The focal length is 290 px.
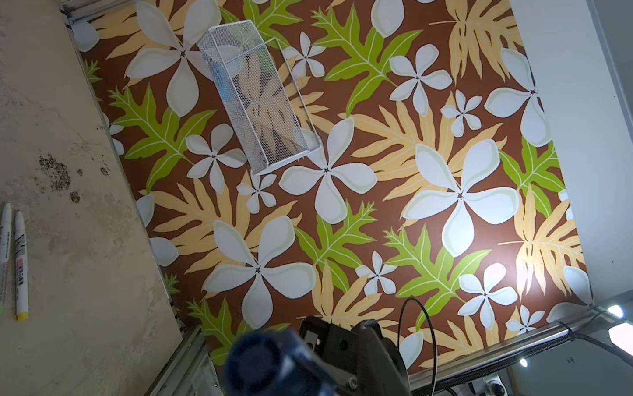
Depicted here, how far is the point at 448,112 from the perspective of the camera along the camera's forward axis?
2.176 ft

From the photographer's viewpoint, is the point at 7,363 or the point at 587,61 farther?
the point at 587,61

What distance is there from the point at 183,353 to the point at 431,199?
0.628 meters

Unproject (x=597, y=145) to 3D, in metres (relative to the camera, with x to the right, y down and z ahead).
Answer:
(0.709, -0.125, 0.731)

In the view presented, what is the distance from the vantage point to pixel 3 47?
1.432 ft

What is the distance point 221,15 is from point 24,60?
0.365 m

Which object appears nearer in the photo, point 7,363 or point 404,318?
point 7,363

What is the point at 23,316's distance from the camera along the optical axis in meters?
0.360

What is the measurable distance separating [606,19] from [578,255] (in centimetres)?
55.5

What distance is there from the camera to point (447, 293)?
70.6cm

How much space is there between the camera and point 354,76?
2.161ft

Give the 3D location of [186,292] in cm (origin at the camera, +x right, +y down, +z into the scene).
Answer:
(-31.2, 21.1, 72.4)

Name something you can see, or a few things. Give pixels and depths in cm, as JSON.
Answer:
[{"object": "blue cap", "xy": [272, 370], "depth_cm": 6.5}]

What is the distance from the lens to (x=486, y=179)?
677 mm

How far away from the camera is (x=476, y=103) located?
660 millimetres

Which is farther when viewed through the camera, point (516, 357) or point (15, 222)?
point (516, 357)

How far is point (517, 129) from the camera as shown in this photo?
66.5cm

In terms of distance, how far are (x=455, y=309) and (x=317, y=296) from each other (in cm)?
32.7
